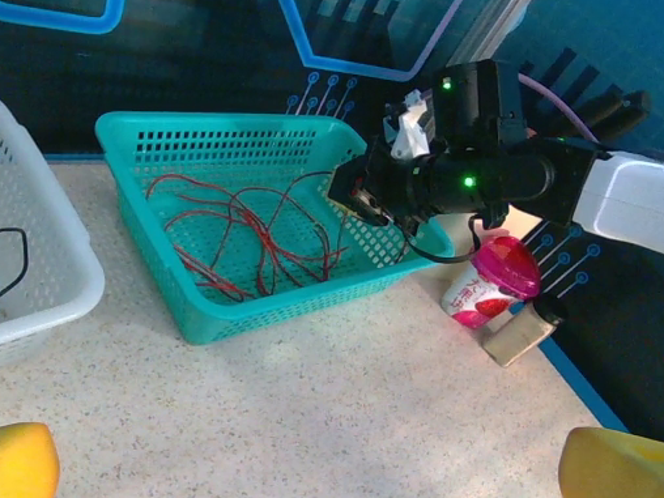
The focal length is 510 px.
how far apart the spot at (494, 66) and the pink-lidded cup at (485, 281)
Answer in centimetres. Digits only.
28.9
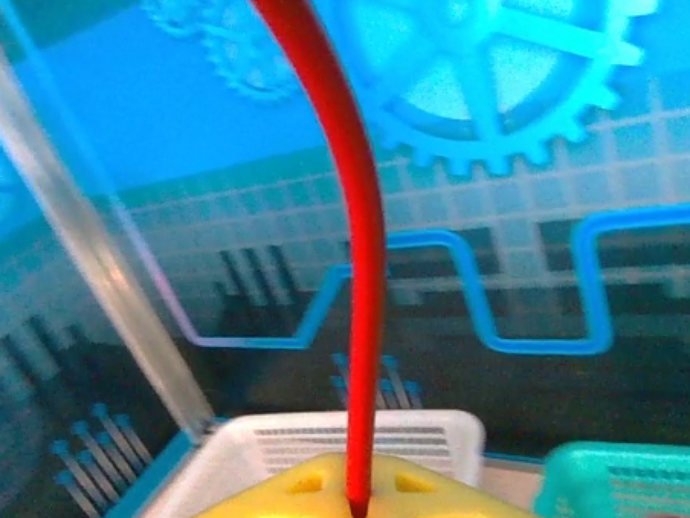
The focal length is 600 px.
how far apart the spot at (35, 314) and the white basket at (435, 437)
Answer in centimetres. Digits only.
55.5
